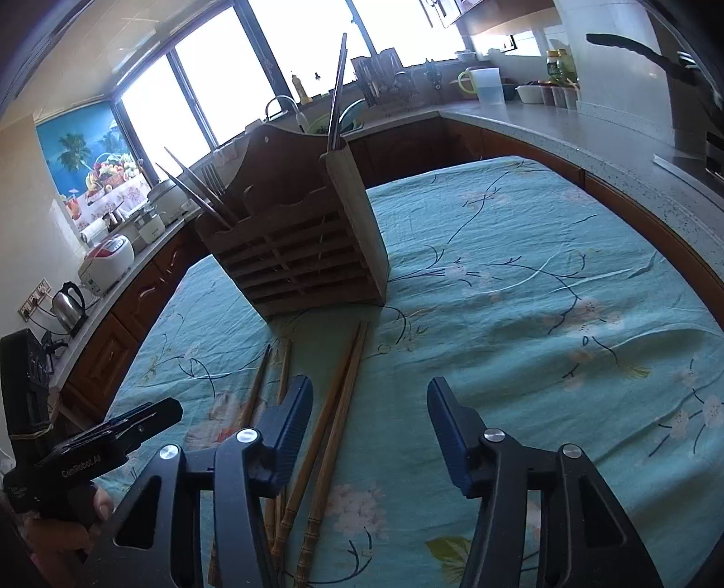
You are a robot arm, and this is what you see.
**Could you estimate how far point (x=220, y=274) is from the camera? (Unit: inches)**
Somewhere near 17.1 inches.

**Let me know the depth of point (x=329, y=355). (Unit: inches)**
8.5 inches.

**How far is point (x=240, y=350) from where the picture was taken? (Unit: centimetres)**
Its depth is about 26.3 centimetres.

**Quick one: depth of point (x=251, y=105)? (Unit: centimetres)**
Maybe 133.1 centimetres.

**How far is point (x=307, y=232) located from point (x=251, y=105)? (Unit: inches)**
~72.7 inches

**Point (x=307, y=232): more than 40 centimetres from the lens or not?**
no

